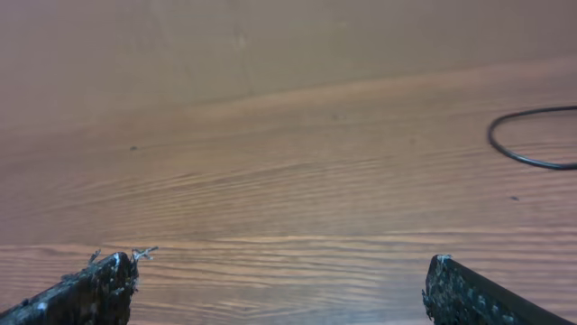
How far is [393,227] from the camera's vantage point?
276mm

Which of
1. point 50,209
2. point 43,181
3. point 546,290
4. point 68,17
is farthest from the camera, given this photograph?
point 68,17

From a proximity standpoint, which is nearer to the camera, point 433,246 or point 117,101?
point 433,246

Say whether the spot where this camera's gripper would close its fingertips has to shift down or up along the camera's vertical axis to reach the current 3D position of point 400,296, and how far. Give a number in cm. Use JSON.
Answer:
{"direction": "down", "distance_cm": 6.9}

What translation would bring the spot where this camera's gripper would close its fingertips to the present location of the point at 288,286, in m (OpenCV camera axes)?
(0.002, 0.072, 0.153)

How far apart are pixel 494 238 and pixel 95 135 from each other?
0.687 meters

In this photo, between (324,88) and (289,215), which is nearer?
(289,215)

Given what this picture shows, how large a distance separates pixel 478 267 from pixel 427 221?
55 millimetres

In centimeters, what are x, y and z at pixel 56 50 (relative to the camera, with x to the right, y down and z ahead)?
(-48.5, -23.4, 61.2)

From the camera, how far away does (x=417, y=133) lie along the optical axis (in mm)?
391

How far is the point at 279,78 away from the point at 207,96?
0.538 ft

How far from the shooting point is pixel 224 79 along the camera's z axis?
1.980 ft

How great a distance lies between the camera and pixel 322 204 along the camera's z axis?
318mm

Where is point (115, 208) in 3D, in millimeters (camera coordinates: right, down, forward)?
(-224, 63, 382)

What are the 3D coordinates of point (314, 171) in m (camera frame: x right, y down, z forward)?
(0.035, 0.014, 0.367)

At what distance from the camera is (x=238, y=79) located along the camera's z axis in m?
0.599

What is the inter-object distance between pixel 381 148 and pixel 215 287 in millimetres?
256

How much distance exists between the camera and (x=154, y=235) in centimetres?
32.9

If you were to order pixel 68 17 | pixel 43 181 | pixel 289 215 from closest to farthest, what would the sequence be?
pixel 289 215, pixel 43 181, pixel 68 17

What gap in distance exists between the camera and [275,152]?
421 millimetres

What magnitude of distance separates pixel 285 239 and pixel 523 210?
220 millimetres

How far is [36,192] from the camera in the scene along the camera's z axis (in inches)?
18.03

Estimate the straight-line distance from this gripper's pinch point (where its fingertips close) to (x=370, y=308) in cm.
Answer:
16.0

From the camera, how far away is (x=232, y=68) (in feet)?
1.928

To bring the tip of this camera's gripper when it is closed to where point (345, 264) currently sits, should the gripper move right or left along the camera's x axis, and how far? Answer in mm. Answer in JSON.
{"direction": "right", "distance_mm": 52}

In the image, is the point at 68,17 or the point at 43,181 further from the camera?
the point at 68,17
